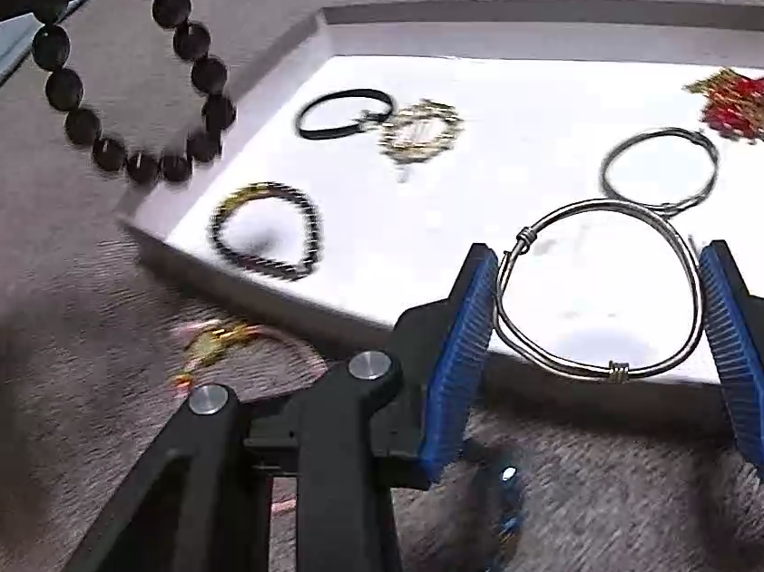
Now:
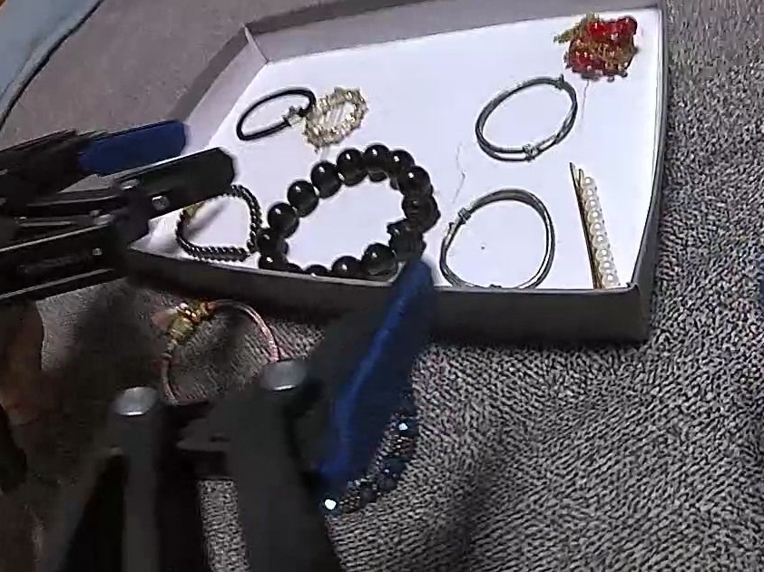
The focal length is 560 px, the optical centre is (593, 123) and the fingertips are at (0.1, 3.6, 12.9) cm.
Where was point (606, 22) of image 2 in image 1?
[751, 78]
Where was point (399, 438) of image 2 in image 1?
[502, 535]
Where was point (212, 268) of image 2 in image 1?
[255, 283]
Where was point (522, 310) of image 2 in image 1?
[665, 395]
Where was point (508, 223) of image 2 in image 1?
[646, 288]
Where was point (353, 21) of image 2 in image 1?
[446, 28]
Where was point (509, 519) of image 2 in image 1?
out of view
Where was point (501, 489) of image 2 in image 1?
out of view
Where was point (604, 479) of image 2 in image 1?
out of view
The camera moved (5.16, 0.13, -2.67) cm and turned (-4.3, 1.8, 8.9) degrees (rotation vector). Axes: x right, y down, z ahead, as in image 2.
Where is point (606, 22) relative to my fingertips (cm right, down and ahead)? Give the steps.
Match in image 1: (751, 78)
Lens distortion: small
Without the rotation = (751, 78) rotated by (4.3, -1.8, -8.9) degrees = (722, 13)
Shift in x = 722 − 606 = 116 px
Pixels from centre = 722 − 593 = 129 px
Depth = (focal length × move right − pixels from centre × move ahead) / shift = (560 × 5.16 − 129 × (-2.67)) / 116 = (2889.6 − (-344.43)) / 116 = 3234.03 / 116 = 27.9 cm
Right of the camera = (x − centre x) × depth / focal length = (606 − 593) × 27.9 / 560 = 0.6 cm
Down from the camera = (y − centre y) × depth / focal length = (22 − 123) × 27.9 / 560 = -5.0 cm
From the fingertips = (right, down, depth) − fingertips = (0.6, -5.0, 27.9) − (0.1, 3.6, 12.9) = (0.5, -8.6, 15.0) cm
Between the fingers? no
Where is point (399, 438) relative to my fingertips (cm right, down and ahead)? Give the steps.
Match in image 1: (502, 535)
Lens distortion: too large to triangulate
Estimated depth ≈ 15.5 cm
Right of the camera ≈ -6.4 cm
Down from the camera ≈ 10.4 cm
From the fingertips = (right, down, depth) − fingertips = (-6.4, 10.4, 15.5) − (0.1, 3.6, 12.9) = (-6.5, 6.8, 2.6) cm
Between the fingers? no
